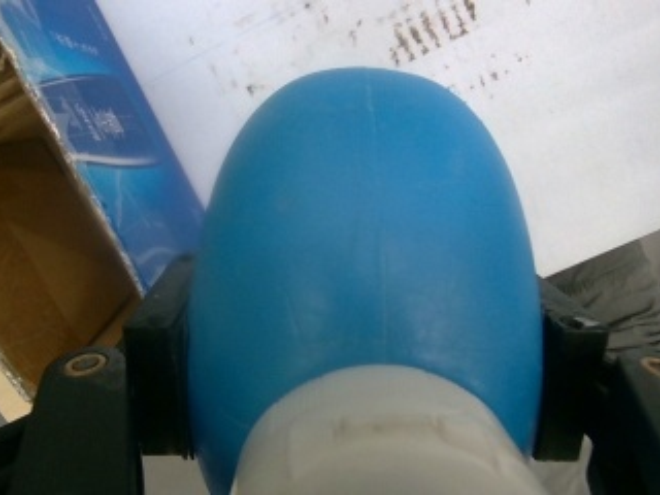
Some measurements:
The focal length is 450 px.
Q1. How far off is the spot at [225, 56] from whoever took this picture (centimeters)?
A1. 34.8 cm

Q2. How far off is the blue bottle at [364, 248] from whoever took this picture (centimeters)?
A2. 7.0 cm

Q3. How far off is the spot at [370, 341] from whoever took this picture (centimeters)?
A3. 6.6 cm

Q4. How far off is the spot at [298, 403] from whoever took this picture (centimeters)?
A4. 6.1 cm

